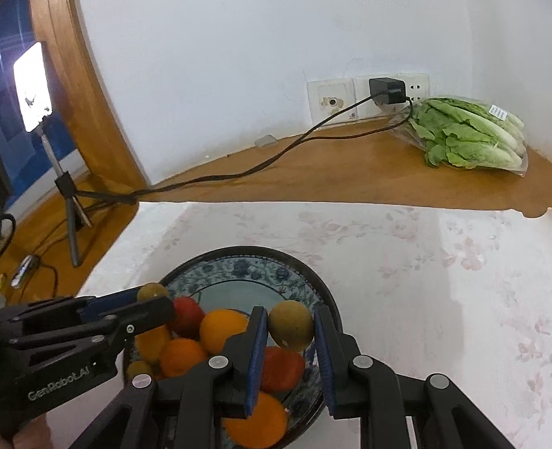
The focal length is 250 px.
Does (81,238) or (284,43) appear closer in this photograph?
(284,43)

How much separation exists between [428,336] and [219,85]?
44.2 centimetres

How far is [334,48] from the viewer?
363mm

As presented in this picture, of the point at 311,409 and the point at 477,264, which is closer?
the point at 311,409

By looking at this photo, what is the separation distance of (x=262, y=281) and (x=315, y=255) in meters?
0.06

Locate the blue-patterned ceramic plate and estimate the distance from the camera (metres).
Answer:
[246, 262], 0.220 metres

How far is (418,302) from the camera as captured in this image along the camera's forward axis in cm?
16.3

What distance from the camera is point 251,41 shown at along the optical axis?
33.9cm

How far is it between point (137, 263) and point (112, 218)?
19.5 centimetres

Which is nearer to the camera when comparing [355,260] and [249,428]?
[249,428]

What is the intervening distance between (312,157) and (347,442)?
0.36 meters

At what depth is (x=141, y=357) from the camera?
5.99 inches

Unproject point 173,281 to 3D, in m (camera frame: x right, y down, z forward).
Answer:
(-0.096, 0.051, 0.218)

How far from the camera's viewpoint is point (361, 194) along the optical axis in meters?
0.28

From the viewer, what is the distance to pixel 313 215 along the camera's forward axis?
270 mm

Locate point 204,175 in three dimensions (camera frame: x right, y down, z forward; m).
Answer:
(-0.121, -0.084, 0.418)

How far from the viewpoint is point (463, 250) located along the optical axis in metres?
0.18

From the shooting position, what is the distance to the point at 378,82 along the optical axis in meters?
0.37
